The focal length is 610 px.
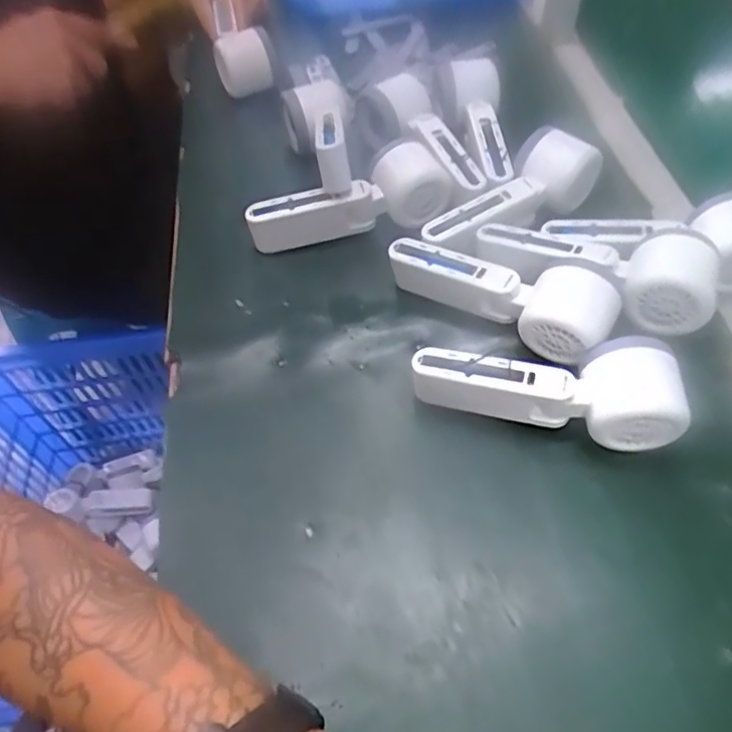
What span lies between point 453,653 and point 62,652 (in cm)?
19.5

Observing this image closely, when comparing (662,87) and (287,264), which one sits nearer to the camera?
(287,264)

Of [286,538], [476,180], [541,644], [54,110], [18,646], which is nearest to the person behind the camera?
[18,646]

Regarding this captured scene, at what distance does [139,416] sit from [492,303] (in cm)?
74.9

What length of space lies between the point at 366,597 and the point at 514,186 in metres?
0.325

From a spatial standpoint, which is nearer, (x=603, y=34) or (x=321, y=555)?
(x=321, y=555)

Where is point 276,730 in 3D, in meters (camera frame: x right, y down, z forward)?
(-0.037, 0.151, 0.254)

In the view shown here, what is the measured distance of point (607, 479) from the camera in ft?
1.277

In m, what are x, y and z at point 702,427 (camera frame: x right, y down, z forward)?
(0.216, 0.040, 0.393)

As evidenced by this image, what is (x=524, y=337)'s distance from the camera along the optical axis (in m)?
0.412

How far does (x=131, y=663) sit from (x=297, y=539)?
4.95 inches

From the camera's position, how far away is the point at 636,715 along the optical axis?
1.036 feet

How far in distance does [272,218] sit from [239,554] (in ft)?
0.826

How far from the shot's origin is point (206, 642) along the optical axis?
0.944 ft

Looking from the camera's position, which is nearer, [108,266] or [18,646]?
[18,646]

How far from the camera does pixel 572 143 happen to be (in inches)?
19.20

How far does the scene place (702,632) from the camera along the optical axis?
0.336 m

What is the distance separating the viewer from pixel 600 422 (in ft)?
1.201

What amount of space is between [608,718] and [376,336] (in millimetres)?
275

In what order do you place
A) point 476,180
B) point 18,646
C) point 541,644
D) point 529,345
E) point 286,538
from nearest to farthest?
1. point 18,646
2. point 541,644
3. point 286,538
4. point 529,345
5. point 476,180

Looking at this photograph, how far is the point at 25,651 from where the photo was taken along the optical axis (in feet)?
0.901

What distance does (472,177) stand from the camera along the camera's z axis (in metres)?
0.500

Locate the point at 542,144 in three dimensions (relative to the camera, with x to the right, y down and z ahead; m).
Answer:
(0.141, -0.178, 0.491)
